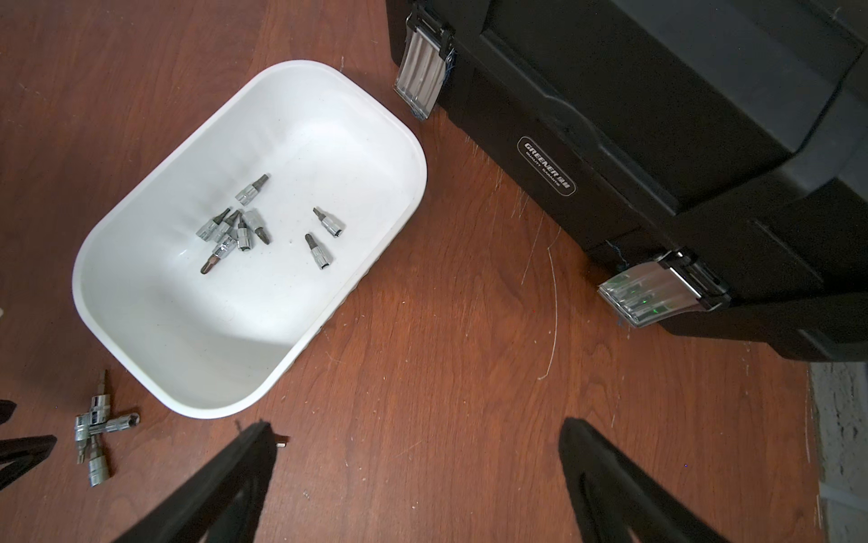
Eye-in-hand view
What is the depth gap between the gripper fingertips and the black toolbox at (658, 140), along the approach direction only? Still 11.9 cm.
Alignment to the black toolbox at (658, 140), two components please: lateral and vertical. 13.1 cm to the right and 7.1 cm up to line up with the black toolbox at (658, 140).
